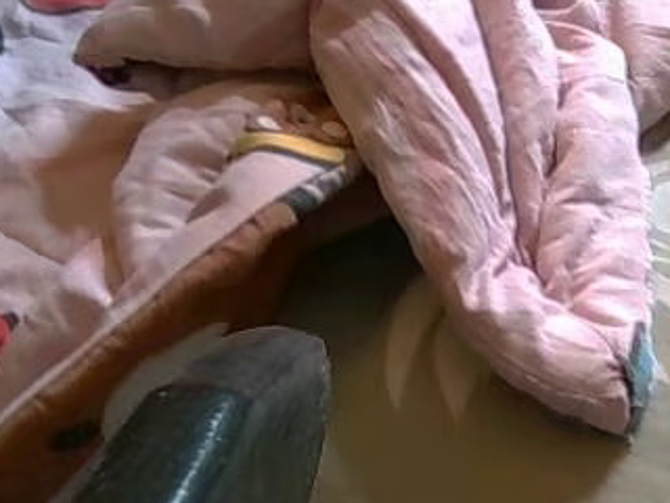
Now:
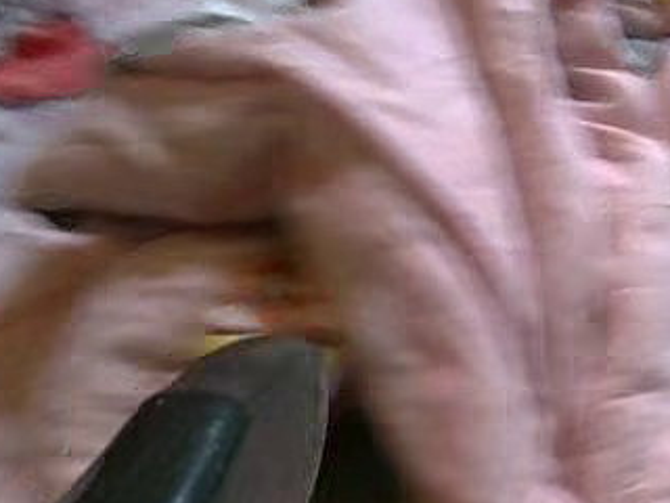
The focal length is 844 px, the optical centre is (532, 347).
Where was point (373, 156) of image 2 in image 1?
[383, 5]
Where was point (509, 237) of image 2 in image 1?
[484, 82]
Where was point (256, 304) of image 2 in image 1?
[283, 122]
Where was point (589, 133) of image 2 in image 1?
[548, 27]
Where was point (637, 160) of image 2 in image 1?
[587, 46]
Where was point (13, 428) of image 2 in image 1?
[76, 234]
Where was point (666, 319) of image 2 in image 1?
[608, 156]
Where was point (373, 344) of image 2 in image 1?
[380, 143]
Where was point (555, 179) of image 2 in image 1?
[523, 46]
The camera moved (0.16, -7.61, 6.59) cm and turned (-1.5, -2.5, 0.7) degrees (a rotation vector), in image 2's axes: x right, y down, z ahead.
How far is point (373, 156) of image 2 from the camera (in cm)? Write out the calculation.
In image 1: (383, 5)
Lens distortion: small
Corrected for the turn = (383, 5) rotated by (1.5, 2.5, -0.7) degrees = (415, -17)
Disparity in y = -17 - 156 = -173 px
Pixels from centre = -17 - 347 = -364 px
Depth = (focal length * move down - pixels from centre * move ahead) / disparity = (844 * (-7.61) - (-364) * 6.59) / (-173) = (-6422.84 - (-2398.76)) / (-173) = -4024.08 / (-173) = 23.3 cm
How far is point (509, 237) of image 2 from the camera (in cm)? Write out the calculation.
In image 1: (484, 82)
Lens distortion: small
Corrected for the turn = (484, 82) rotated by (1.5, 2.5, -0.7) degrees = (517, 58)
Disparity in y = 58 - 237 = -179 px
Pixels from centre = 58 - 347 = -289 px
Depth = (focal length * move down - pixels from centre * move ahead) / disparity = (844 * (-7.61) - (-289) * 6.59) / (-179) = (-6422.84 - (-1904.51)) / (-179) = -4518.33 / (-179) = 25.2 cm
